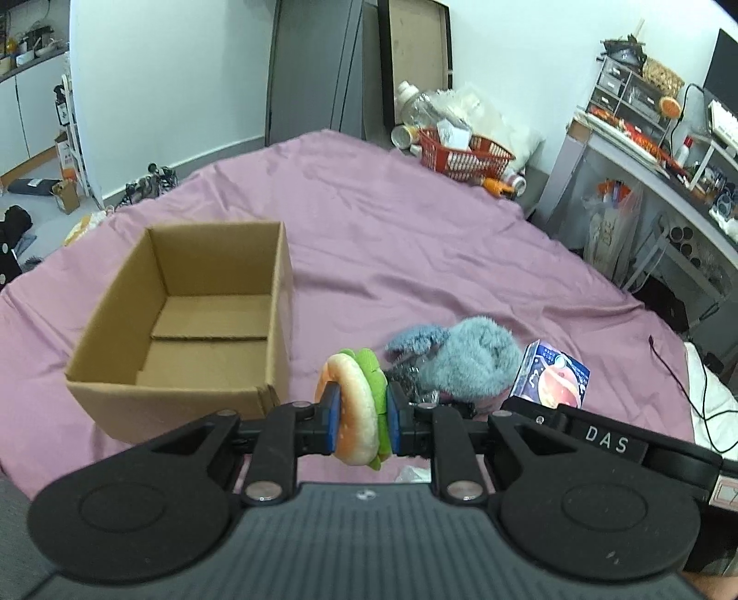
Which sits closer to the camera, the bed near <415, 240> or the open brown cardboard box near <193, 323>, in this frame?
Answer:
The open brown cardboard box
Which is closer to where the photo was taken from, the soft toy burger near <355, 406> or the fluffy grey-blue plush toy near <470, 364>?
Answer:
The soft toy burger
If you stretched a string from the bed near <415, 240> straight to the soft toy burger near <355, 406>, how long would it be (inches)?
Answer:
14.5 in
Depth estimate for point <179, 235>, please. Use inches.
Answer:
12.0 in
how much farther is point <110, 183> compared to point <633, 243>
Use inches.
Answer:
13.9 in
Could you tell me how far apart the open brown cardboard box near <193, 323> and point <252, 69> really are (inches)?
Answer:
58.3 in
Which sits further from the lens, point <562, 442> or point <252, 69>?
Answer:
Point <252, 69>
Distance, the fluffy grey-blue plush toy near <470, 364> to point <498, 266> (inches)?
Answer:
9.3 in
